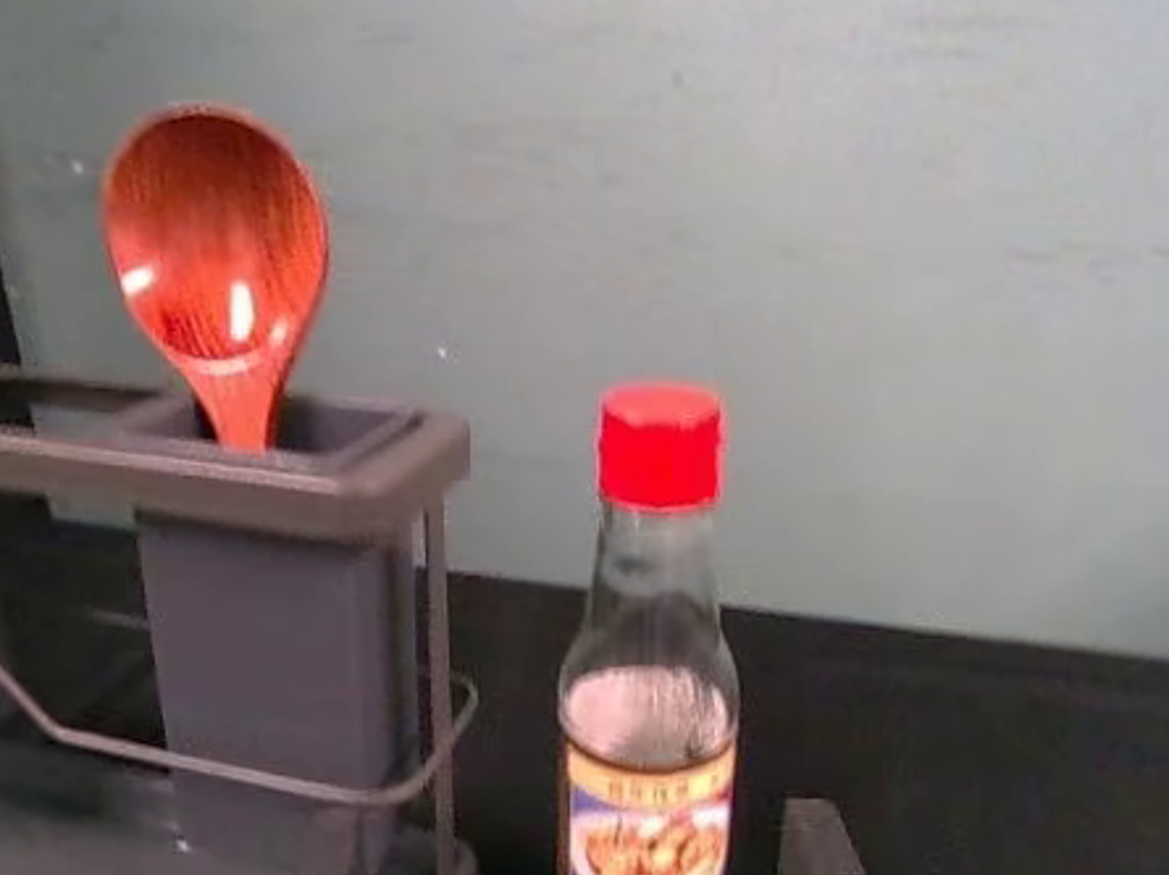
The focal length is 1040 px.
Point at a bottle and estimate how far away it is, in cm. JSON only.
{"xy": [647, 689], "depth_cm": 25.3}
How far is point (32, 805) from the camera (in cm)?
34.6
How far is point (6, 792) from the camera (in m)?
0.354
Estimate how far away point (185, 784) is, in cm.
28.0
